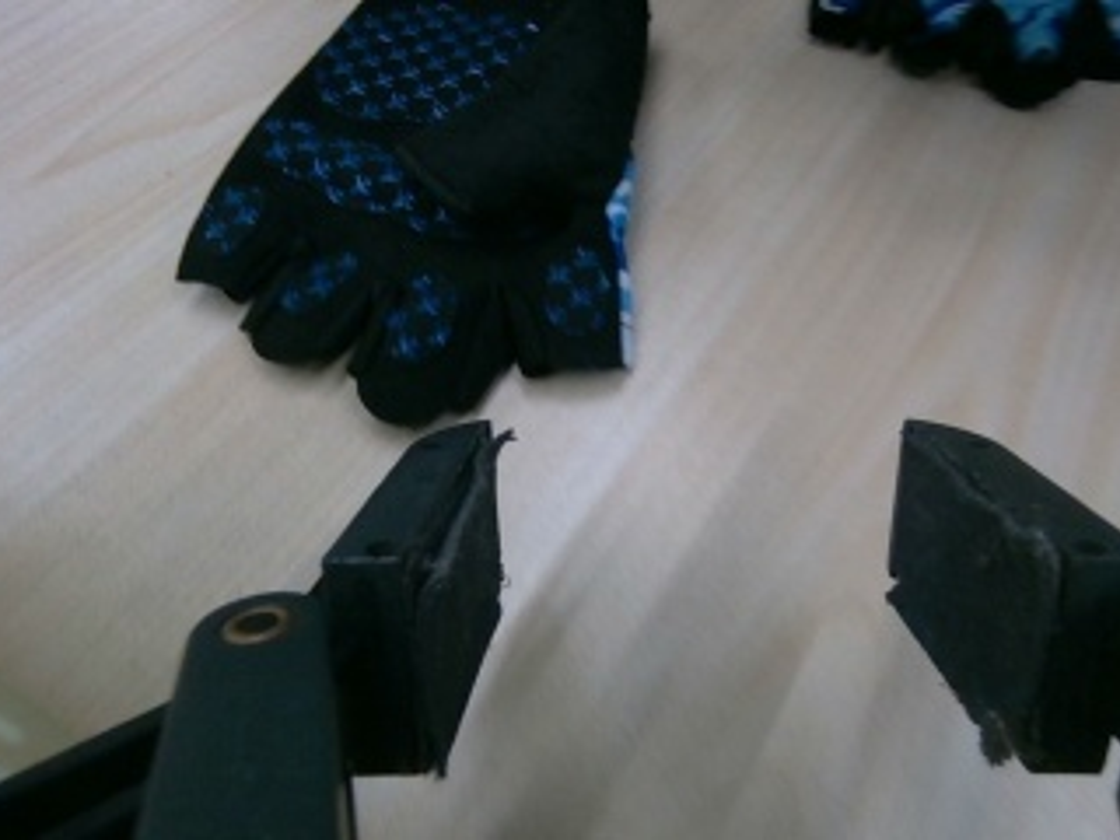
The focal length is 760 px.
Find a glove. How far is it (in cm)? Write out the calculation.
Pixel: (411, 239)
Edge pixels: (204, 213), (607, 213)
Apparent size = 607 − 204 = 403 px
Physical size ≈ 8.1 cm
Distance from the camera = focal length × physical size / apparent size = 760 × 8.1 / 403 = 15.3 cm
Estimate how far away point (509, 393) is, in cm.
14.5
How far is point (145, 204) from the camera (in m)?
0.166
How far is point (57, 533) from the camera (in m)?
0.127
